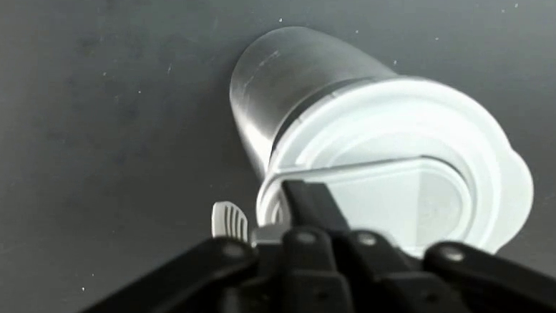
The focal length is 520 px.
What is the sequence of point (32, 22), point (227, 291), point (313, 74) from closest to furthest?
point (227, 291)
point (313, 74)
point (32, 22)

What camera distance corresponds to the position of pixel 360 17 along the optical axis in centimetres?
40.6

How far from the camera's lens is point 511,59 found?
1.413ft

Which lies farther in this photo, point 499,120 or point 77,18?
point 499,120

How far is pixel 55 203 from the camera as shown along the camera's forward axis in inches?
16.41

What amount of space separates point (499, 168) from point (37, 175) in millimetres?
348

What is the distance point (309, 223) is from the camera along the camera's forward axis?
0.141 meters

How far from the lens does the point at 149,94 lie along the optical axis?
401 millimetres

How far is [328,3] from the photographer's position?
399 mm

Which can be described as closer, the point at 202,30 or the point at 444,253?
the point at 444,253

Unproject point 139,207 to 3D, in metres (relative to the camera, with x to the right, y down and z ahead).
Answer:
(-0.116, 0.042, 0.428)

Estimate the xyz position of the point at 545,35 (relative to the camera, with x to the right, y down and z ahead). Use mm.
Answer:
(201, -92, 428)

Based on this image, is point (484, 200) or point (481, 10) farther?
point (481, 10)

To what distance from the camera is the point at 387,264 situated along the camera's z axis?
4.75 inches

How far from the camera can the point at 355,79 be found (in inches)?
8.41

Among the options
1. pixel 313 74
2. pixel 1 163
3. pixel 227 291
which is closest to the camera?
pixel 227 291

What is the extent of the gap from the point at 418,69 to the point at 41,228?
332mm

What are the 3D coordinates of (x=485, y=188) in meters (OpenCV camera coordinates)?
(0.070, 0.011, 0.189)

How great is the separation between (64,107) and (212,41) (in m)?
0.127

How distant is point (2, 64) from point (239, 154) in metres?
0.197

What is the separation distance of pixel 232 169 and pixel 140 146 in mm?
77

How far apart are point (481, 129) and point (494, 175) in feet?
0.057

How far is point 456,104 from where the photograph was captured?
0.182m
